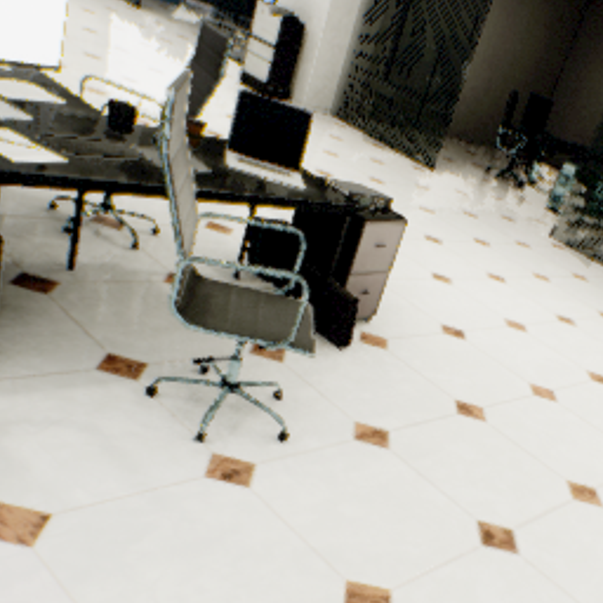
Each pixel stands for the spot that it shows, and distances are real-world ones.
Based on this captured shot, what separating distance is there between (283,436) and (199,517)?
0.62m

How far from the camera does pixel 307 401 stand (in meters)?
3.43

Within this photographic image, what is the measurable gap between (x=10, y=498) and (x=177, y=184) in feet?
3.65

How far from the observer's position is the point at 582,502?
3.22 metres

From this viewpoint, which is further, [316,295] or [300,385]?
[316,295]

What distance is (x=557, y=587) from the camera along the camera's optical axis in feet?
8.50

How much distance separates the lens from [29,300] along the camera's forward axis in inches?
143

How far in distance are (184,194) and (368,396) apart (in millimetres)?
1343

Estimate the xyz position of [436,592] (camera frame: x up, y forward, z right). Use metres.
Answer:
(-1.00, 2.42, 0.46)

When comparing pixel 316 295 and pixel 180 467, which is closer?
pixel 180 467

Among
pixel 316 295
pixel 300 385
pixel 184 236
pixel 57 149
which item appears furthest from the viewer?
pixel 316 295

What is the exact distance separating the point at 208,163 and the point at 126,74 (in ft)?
18.9

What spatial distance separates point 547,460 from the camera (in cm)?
352

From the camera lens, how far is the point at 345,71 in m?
11.1

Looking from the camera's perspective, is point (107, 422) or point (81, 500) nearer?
point (81, 500)

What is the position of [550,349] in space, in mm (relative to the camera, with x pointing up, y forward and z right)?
(-341, 5030, 1733)

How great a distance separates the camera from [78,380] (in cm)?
312

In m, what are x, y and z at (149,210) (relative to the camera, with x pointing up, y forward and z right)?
(0.51, 5.18, -0.89)

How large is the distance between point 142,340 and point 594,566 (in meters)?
2.19

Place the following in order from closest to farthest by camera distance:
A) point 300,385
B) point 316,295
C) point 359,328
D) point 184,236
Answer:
point 184,236 < point 300,385 < point 316,295 < point 359,328

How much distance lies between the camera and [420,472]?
3.12 meters

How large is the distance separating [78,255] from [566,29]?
12.7 meters

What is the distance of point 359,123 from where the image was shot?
11.4 metres
